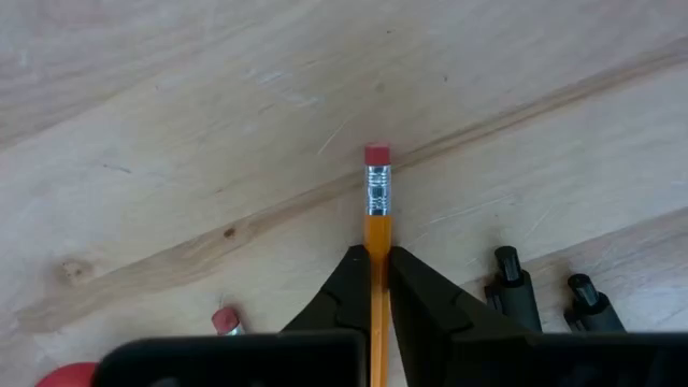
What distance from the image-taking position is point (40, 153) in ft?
0.319

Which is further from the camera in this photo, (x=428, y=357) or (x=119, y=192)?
(x=119, y=192)

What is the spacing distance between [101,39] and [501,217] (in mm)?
117

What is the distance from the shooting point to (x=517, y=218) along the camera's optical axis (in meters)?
0.099

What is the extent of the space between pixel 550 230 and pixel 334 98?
7.2cm

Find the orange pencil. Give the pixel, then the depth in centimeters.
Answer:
(376,231), 9.9 centimeters

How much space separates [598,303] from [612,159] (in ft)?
0.141

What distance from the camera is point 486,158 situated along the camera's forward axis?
9.4 centimetres

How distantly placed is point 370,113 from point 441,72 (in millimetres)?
20

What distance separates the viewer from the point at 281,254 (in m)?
0.104

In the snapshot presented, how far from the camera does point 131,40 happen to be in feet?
0.287

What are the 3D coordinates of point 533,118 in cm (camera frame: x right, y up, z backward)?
(4.9, 2.1, -9.0)

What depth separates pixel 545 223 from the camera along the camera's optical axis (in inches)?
3.89

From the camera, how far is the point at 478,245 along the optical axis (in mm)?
102

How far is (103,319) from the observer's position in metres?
0.113

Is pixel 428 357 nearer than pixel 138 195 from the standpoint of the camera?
Yes

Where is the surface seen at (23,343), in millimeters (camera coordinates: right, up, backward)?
(-110, -50, -118)
